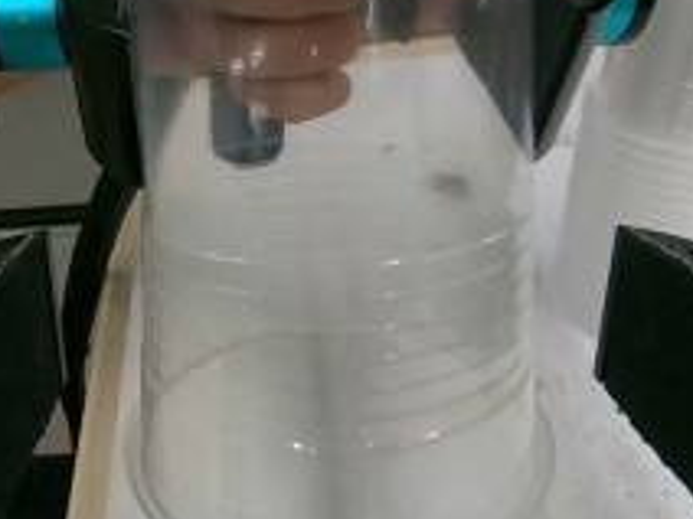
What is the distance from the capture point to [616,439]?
10.14 inches

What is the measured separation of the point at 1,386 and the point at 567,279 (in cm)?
24.4

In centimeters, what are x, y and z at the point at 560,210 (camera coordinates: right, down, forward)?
(10.4, -2.5, 36.8)

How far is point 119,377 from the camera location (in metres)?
0.281

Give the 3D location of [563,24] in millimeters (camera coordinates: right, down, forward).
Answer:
(23, -26, 80)

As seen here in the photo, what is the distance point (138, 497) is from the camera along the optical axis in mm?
236

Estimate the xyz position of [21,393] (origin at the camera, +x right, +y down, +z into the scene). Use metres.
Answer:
(-0.049, 0.020, 0.102)

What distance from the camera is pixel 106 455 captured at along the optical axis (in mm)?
251

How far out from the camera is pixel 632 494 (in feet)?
0.787

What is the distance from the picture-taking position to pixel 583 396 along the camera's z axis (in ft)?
0.894

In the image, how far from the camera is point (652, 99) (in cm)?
24.2

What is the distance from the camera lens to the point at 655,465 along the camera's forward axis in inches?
9.80

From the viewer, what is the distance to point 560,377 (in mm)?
280
